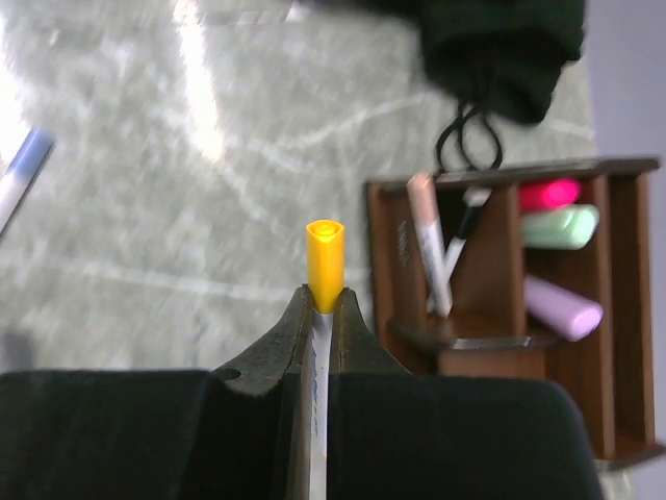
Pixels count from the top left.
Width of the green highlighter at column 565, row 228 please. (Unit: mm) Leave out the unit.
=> 23
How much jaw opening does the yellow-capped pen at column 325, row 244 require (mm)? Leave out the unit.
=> 11
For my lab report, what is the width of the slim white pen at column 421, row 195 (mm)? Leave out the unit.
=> 16
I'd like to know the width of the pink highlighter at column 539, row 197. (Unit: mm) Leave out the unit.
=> 16
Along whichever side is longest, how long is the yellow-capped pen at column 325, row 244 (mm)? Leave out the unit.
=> 31
